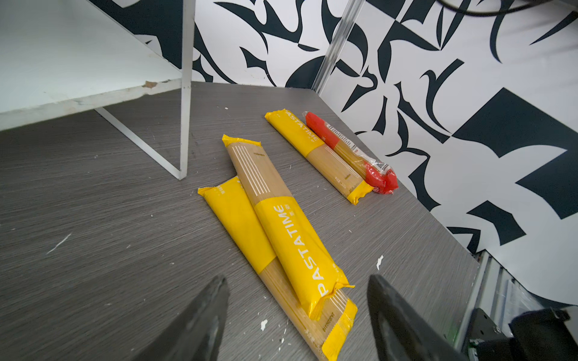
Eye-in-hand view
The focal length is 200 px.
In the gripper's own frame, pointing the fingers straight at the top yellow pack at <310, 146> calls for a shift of 4 centimeters right and 8 centimeters down.
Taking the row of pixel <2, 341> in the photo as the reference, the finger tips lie above it.
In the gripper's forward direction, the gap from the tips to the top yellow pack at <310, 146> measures 40 centimeters.
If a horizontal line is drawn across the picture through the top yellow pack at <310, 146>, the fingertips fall below it.
